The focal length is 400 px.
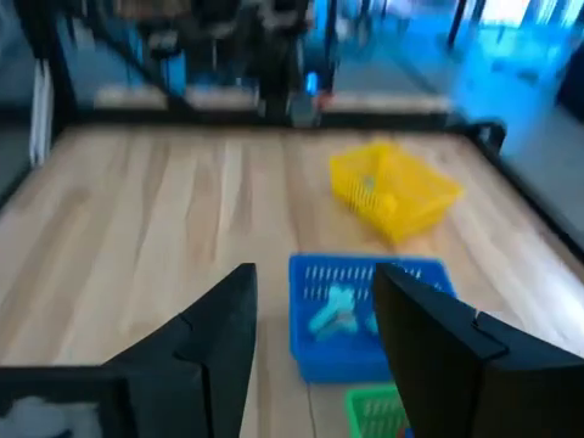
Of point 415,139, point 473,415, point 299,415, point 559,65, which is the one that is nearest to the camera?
point 473,415

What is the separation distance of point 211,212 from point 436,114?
1.669 feet

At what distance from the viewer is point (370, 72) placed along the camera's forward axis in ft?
10.858

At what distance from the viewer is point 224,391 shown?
7.2cm

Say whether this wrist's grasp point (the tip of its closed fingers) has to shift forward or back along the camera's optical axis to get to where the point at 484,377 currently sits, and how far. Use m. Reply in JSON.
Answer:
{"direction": "back", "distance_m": 0.046}

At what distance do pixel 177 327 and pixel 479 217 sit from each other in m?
0.570

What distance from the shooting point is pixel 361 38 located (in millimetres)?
3752

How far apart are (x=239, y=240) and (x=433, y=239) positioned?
0.824 ft

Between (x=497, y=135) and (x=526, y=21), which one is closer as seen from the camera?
(x=497, y=135)

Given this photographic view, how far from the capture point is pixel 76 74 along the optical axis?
0.665 m

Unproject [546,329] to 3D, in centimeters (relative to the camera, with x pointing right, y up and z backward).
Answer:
(26.8, -11.6, -41.7)

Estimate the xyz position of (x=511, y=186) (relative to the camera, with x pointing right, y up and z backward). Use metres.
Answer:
(0.347, 0.051, -0.628)

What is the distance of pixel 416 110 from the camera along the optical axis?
0.814 metres

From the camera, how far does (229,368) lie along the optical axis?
7.5 cm

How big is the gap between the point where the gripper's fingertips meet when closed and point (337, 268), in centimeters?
29.1

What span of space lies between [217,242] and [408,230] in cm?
24.0

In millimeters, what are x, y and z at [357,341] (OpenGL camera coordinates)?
(63, -118, -384)

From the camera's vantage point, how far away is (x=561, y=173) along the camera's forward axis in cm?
243.1

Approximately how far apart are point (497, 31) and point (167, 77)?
4458mm

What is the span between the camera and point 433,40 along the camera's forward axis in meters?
4.058

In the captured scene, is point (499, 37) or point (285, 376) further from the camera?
point (499, 37)

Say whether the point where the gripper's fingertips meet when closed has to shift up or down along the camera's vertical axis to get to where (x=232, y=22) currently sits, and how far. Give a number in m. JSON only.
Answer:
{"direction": "up", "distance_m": 0.234}

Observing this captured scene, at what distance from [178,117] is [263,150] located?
0.176 m

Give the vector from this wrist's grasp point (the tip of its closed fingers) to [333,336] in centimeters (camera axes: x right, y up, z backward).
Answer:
(3.1, -9.6, -27.7)

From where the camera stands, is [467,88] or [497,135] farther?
[467,88]

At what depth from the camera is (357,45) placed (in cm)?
371.7

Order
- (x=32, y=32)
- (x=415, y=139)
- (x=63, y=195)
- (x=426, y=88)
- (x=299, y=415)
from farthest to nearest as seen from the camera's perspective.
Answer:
1. (x=426, y=88)
2. (x=415, y=139)
3. (x=32, y=32)
4. (x=63, y=195)
5. (x=299, y=415)
